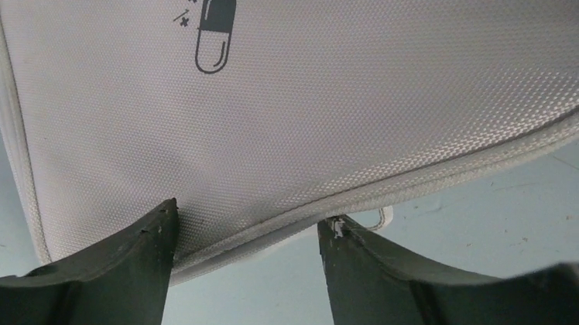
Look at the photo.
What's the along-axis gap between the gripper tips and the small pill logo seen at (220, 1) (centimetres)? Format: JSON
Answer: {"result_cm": 6.8}
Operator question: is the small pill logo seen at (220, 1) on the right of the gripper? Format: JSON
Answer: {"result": false}
